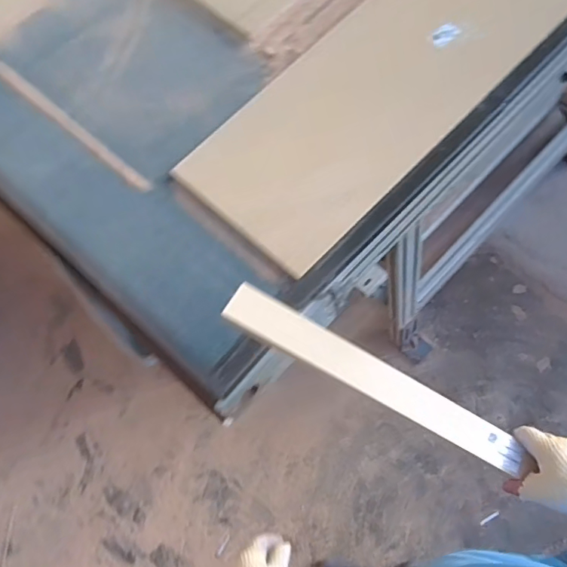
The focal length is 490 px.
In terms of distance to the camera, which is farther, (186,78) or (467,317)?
(467,317)

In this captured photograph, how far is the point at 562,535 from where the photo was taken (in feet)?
3.848

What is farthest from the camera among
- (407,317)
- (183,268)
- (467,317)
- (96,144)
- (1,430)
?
(1,430)

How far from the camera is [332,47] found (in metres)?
1.169

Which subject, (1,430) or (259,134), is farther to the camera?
(1,430)

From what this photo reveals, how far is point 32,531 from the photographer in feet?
5.113

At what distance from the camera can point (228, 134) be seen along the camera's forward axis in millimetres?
1035

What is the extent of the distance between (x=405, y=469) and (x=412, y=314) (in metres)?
0.475

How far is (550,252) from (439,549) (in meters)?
1.078

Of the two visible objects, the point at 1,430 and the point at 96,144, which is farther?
the point at 1,430

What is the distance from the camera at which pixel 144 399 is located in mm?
1682

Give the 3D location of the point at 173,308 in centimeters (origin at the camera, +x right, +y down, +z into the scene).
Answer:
(-18.7, 5.5, 94.5)

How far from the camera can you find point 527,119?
1.548m

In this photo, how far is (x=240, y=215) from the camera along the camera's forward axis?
993 millimetres

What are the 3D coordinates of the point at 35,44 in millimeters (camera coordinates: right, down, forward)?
(-486, -464, 1257)

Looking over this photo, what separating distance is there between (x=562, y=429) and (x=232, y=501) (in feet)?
3.429

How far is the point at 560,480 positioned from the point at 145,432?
1.378 meters

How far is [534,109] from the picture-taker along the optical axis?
154.2 cm

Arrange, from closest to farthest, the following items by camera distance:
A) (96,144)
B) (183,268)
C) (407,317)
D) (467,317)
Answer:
(183,268)
(96,144)
(407,317)
(467,317)

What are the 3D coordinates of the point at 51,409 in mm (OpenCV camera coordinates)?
(-746, 440, 1759)

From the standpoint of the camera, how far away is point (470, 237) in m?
1.459

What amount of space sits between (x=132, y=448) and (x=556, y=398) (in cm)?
136.1

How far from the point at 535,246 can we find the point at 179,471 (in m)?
1.405
